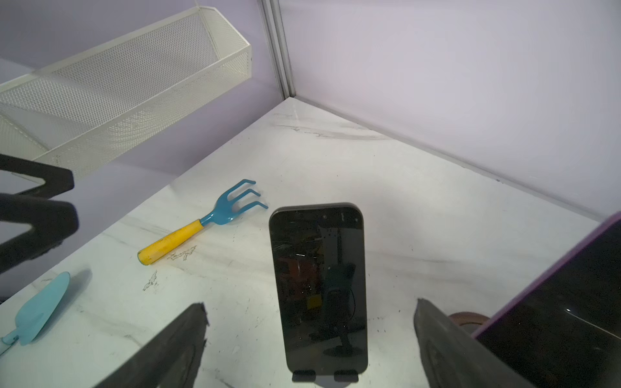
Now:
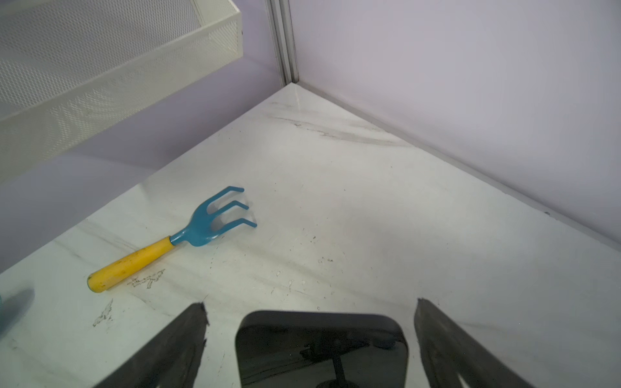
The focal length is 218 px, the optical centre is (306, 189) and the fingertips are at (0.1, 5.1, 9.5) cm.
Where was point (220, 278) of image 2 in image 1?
[241, 248]
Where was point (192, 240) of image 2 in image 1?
[217, 220]
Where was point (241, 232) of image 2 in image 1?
[256, 213]
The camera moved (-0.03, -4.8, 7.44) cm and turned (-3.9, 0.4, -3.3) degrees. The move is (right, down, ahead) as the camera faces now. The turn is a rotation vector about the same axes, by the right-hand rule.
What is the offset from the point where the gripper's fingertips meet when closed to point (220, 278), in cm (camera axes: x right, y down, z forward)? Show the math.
Same point in image 1: (241, 248)
Lens distortion: small
Without the rotation = (241, 248) rotated by (3.9, -0.4, 3.3) degrees = (238, 229)
Parallax in y = 229 − 278 = -49 px
Pixels from centre = 229 − 189 = 40 px
Depth = (focal length × move down − pixels from centre × move ahead) ÷ parallax = (218 × (-4.8) − 40 × 7.44) ÷ (-49) = (-1046.4 − 297.6) ÷ (-49) = -1344 ÷ (-49) = 27.4 cm
Right of the camera ≈ -10.9 cm
Down from the camera ≈ 10.4 cm
From the fingertips = (right, down, depth) − fingertips = (-10.9, 10.4, 27.4) − (0.1, 5.1, 9.5) = (-11.0, 5.3, 17.9) cm
Would closing now pinch that exact spot? no
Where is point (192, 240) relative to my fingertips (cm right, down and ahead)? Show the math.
Same point in image 1: (217, 220)
Lens distortion: small
Without the rotation = (217, 220) rotated by (3.9, -0.4, 3.3) degrees = (215, 200)
Parallax in y = 200 − 240 = -40 px
Pixels from centre = 200 − 189 = 11 px
Depth = (focal length × move down − pixels from centre × move ahead) ÷ parallax = (218 × (-4.8) − 11 × 7.44) ÷ (-40) = (-1046.4 − 81.84) ÷ (-40) = -1128.24 ÷ (-40) = 28.2 cm
Right of the camera ≈ -14.8 cm
Down from the camera ≈ 6.1 cm
From the fingertips = (right, down, depth) − fingertips = (-14.8, 6.1, 28.2) − (0.1, 5.1, 9.5) = (-14.9, 1.0, 18.7) cm
Would closing now pinch that exact spot? no
